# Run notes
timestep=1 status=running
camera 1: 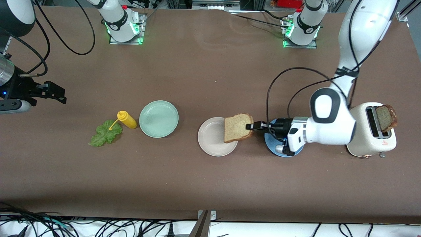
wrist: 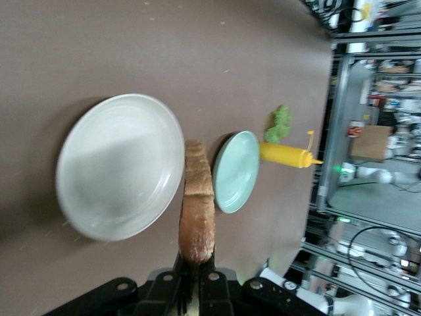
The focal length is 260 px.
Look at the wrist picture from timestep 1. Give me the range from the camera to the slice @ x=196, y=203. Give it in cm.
roughly 14.4 cm
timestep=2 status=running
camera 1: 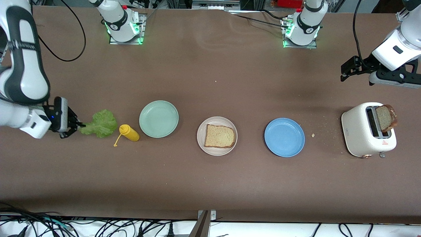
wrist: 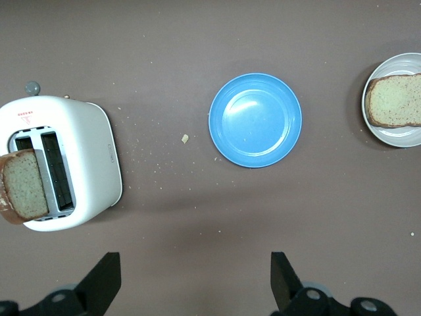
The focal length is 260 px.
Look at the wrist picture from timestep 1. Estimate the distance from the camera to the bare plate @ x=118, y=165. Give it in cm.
roughly 35.6 cm
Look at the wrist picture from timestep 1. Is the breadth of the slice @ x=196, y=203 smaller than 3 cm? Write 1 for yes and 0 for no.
1
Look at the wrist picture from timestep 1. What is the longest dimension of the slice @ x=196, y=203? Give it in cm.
roughly 3.7 cm
